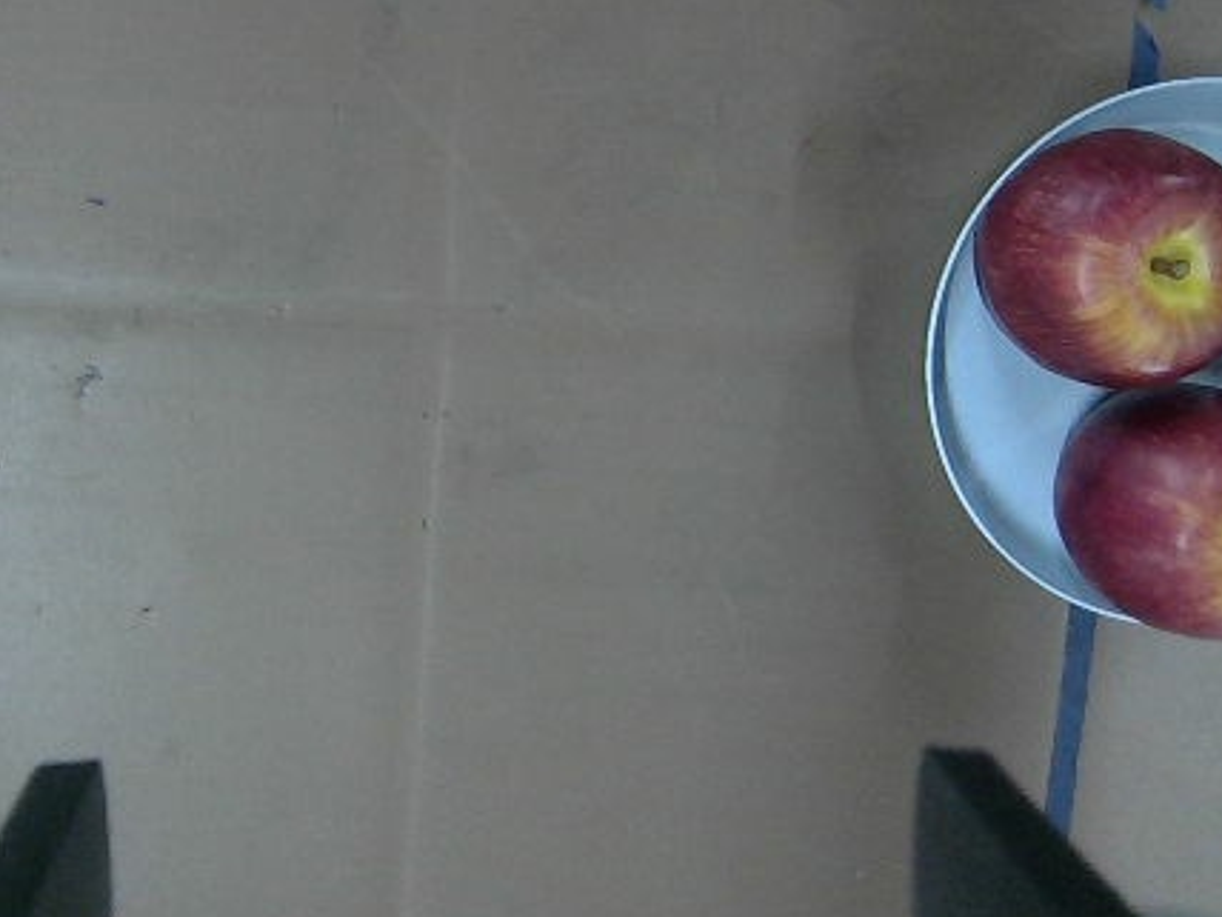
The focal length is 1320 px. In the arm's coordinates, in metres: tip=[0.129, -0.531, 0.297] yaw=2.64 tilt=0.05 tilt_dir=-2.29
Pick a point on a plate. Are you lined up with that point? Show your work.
Plate: at (1006, 415)
Where the gripper would land: (435, 443)
Error right in the image ≈ 0.198 m
Error up in the image ≈ 0.006 m
Image right, in the arm's axes = (cos(yaw), sin(yaw)) = (cos(2.64), sin(2.64)) = (-0.877, 0.481)
Image up, in the arm's axes = (-sin(yaw), cos(yaw)) = (-0.481, -0.877)
Move = error right × image right + error up × image up = 0.198 × (-0.877, 0.481) + 0.006 × (-0.481, -0.877) = (-0.177, 0.090) m
New position = tip + move = (0.129, -0.531) + (-0.177, 0.090) = (-0.048, -0.441) m
Distance to move = √((-0.177)² + 0.090²) = 0.199 m
Lined up (within 0.02 m)? 0.199 ≥ 0.02, so no
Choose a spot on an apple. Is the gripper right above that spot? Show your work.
Apple: at (1120, 249)
Where the gripper would land: (435, 443)
Error right in the image ≈ 0.199 m
Error up in the image ≈ 0.063 m
Image right, in the arm's axes = (cos(yaw), sin(yaw)) = (cos(2.64), sin(2.64)) = (-0.877, 0.481)
Image up, in the arm's axes = (-sin(yaw), cos(yaw)) = (-0.481, -0.877)
Move = error right × image right + error up × image up = 0.199 × (-0.877, 0.481) + 0.063 × (-0.481, -0.877) = (-0.205, 0.040) m
New position = tip + move = (0.129, -0.531) + (-0.205, 0.040) = (-0.076, -0.491) m
Distance to move = √((-0.205)² + 0.040²) = 0.209 m
Lined up (within 0.02 m)? 0.209 ≥ 0.02, so no
